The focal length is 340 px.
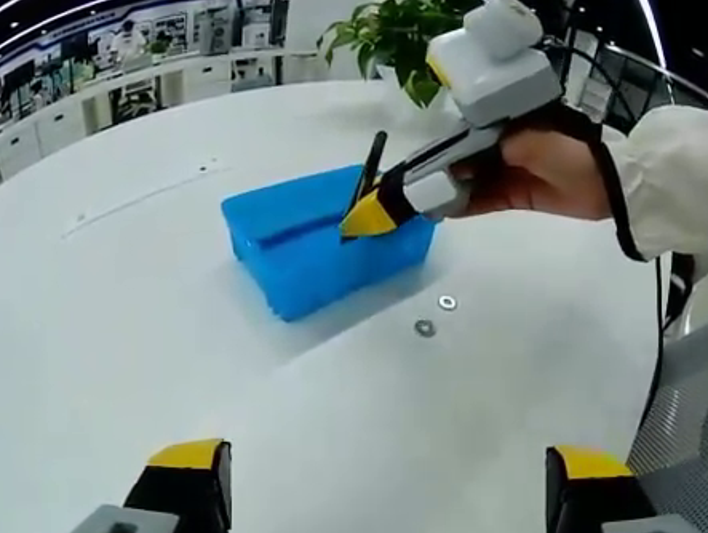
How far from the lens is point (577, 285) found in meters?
0.31

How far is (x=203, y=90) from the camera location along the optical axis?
2.00 metres

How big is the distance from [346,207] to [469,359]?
0.21 meters

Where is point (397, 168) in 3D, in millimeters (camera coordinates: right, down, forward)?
(32, -75, 250)

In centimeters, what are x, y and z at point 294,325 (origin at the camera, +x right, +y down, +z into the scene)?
(-4.5, 4.4, 25.0)

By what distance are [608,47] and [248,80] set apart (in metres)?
4.85

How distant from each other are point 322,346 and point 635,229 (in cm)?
23.3

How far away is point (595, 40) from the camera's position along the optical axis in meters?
3.12

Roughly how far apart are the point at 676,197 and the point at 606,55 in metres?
5.47

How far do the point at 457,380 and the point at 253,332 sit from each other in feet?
0.50

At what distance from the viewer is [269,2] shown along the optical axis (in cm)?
440.5

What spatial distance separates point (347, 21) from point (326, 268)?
618mm

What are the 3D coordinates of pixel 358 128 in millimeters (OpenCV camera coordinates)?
(5, -271, 629)

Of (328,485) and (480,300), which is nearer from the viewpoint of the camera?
(328,485)

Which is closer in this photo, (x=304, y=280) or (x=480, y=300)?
(x=304, y=280)

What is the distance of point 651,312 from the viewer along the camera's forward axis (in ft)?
0.92

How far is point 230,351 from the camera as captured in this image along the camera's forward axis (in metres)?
0.23

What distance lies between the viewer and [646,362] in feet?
0.74

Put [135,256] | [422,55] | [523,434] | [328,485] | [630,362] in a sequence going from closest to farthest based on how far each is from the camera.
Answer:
[328,485] < [523,434] < [630,362] < [135,256] < [422,55]

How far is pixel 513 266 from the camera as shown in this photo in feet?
1.06

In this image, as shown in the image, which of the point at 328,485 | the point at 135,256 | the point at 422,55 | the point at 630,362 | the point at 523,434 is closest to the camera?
the point at 328,485

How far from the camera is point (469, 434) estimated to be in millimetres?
187

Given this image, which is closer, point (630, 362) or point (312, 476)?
point (312, 476)
